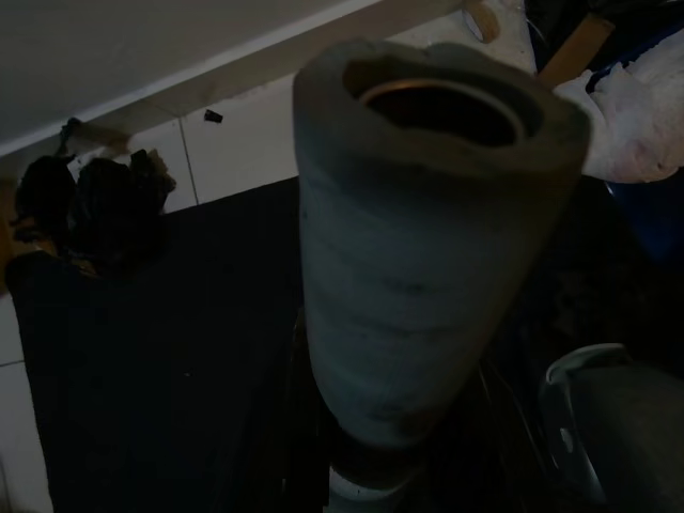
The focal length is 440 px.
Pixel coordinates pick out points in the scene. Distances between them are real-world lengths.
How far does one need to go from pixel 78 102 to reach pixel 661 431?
80.5 cm

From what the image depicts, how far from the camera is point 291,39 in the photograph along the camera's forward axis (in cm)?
61.7

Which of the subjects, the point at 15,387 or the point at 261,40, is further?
the point at 15,387

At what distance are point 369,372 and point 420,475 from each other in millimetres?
31

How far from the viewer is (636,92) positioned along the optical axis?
18.78 inches

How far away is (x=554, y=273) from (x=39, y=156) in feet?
2.949

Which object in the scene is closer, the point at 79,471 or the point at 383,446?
the point at 383,446

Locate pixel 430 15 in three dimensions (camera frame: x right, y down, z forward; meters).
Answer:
(0.125, -0.355, 0.641)

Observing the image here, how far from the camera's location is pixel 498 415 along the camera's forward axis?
6.6 centimetres

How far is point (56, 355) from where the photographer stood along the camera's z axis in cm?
86.1

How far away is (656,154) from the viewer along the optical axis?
48.1 centimetres

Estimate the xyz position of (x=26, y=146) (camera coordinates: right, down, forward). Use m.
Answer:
(-0.556, -0.188, 0.751)

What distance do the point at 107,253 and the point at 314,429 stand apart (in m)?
0.783

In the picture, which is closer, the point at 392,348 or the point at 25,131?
the point at 392,348

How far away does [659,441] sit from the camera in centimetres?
20.3

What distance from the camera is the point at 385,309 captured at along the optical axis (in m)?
0.051

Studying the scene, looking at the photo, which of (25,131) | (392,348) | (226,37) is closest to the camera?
(392,348)

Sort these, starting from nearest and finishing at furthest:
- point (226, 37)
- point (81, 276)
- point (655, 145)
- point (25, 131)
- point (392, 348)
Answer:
point (392, 348) → point (655, 145) → point (226, 37) → point (25, 131) → point (81, 276)

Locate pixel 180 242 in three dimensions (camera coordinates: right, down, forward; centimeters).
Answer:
(-30.0, -2.4, 78.5)

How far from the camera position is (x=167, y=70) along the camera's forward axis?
0.645 metres

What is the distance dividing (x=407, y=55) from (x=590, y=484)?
300 millimetres

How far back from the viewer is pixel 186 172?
0.777 meters

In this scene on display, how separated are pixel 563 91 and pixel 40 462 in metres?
1.127
